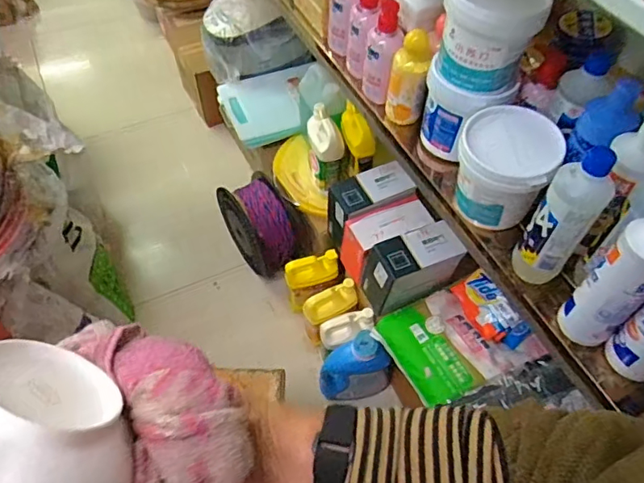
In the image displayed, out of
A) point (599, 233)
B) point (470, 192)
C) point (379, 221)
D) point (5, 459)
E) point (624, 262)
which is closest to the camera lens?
point (5, 459)

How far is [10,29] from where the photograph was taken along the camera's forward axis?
79.61 inches

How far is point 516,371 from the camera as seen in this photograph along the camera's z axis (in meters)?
1.077

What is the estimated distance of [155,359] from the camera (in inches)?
12.79

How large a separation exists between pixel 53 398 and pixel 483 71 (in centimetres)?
60.7

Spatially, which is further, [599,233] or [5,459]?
[599,233]

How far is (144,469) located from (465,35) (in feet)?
1.958

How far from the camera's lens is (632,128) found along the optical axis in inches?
23.01

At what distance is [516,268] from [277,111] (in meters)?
1.073

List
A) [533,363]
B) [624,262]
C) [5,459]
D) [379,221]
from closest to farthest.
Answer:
[5,459], [624,262], [533,363], [379,221]

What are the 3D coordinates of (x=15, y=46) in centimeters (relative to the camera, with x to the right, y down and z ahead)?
(-119.4, -76.0, 203.2)

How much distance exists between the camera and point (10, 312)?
105.2cm

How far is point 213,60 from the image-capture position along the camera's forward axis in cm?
164.2

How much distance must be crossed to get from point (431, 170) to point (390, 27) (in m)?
0.231

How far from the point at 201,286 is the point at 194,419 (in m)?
1.299

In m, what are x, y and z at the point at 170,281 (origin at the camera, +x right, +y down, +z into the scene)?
(-0.476, 0.126, 1.638)

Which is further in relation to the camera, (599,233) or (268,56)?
(268,56)

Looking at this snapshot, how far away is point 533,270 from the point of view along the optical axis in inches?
26.23

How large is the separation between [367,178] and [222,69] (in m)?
0.684

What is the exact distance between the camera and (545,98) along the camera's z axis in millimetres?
705

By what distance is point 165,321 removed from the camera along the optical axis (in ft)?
5.065

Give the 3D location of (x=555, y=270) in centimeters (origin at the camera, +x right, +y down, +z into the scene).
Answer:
(28.7, 3.5, 64.0)

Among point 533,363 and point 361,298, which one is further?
point 361,298
